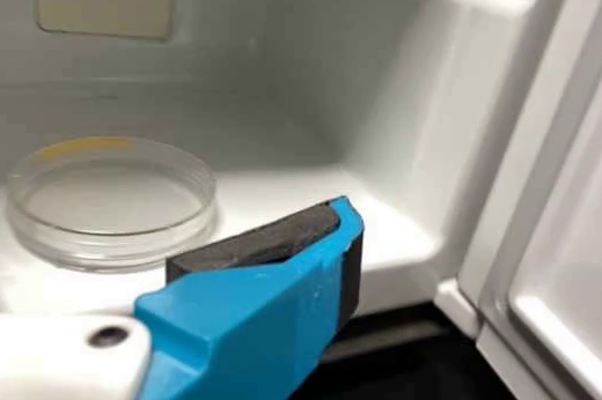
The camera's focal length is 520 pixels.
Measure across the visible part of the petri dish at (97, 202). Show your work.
Real size ≈ 9.4 cm
Opposite edges: (7, 203), (214, 203)
Size in pixels = 214 - 7 = 207 px
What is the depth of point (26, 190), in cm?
26.0
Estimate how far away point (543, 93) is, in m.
0.23
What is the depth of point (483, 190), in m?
0.27
